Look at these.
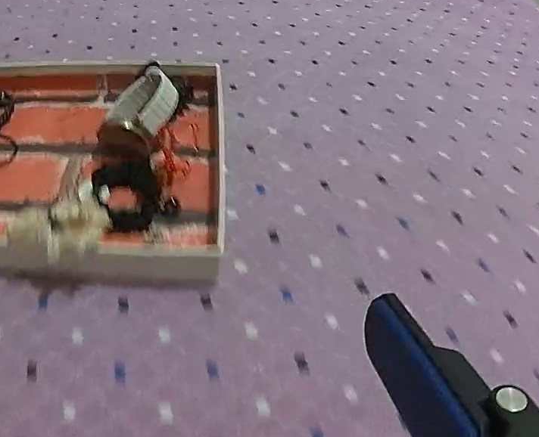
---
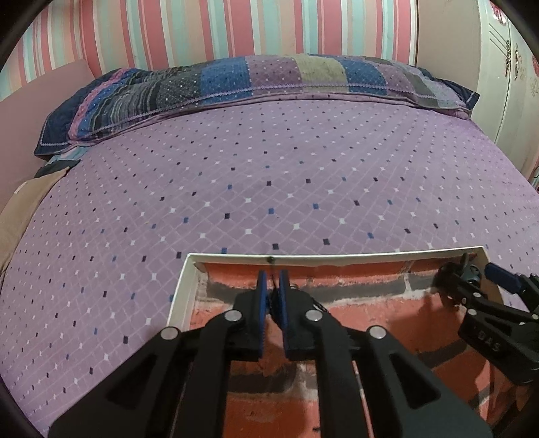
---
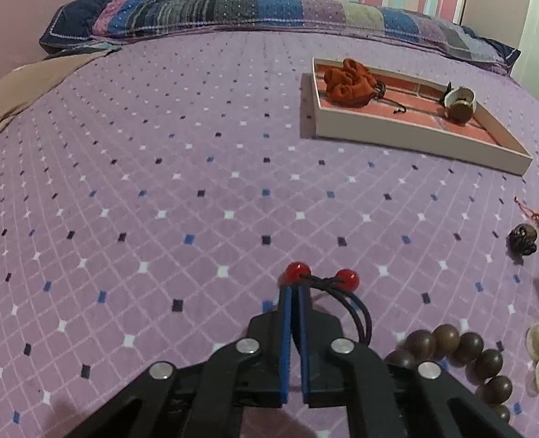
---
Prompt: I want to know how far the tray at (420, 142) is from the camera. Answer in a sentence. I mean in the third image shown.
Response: The depth at the tray at (420, 142) is 284 mm.

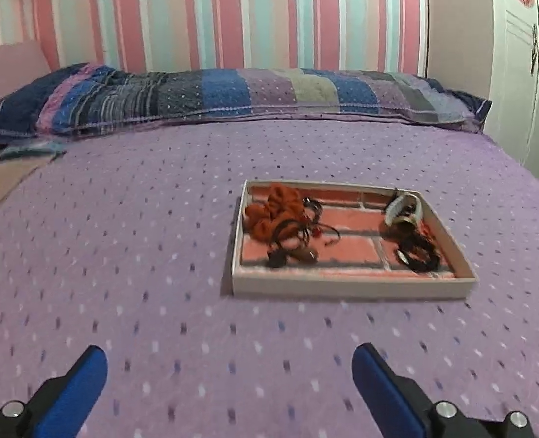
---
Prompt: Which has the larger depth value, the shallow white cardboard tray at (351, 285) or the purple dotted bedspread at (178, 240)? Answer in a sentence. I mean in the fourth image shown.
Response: From the camera's viewpoint, the farther of the shallow white cardboard tray at (351, 285) and the purple dotted bedspread at (178, 240) is the purple dotted bedspread.

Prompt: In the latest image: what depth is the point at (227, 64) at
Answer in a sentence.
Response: Along the camera's viewing axis, the point at (227, 64) is 1494 mm out.

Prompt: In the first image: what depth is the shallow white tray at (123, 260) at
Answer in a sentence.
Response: From where the picture was taken, the shallow white tray at (123, 260) is about 278 mm away.

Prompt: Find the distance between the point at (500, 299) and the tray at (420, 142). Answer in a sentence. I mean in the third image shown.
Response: Measured in 3D, the distance from the point at (500, 299) to the tray at (420, 142) is 200 mm.

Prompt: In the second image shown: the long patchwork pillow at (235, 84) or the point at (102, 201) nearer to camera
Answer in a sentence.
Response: Of the two, the long patchwork pillow at (235, 84) and the point at (102, 201), the one nearest the camera is the point at (102, 201).

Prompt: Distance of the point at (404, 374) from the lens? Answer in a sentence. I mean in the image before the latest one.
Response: As far as I can tell, the point at (404, 374) is 59 mm from the camera.

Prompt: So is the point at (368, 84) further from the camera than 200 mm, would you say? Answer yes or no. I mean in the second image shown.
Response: yes

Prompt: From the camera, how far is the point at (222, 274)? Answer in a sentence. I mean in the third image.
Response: As far as I can tell, the point at (222, 274) is 172 mm from the camera.

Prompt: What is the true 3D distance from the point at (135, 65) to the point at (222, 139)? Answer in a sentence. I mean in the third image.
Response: Measured point to point, the point at (135, 65) and the point at (222, 139) are 450 mm apart.

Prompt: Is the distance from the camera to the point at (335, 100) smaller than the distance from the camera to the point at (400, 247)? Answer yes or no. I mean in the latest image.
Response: no

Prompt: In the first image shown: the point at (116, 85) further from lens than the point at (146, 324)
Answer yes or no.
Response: yes

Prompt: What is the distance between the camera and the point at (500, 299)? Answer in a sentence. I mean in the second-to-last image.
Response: The distance from the camera to the point at (500, 299) comes out to 154 mm.

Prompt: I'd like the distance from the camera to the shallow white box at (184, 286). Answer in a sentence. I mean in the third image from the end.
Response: The shallow white box at (184, 286) sits 156 mm from the camera.

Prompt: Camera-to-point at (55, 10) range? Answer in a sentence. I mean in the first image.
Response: The camera sees the point at (55, 10) at a depth of 606 mm.

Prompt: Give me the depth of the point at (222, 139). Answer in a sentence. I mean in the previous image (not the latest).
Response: The point at (222, 139) sits 291 mm from the camera.

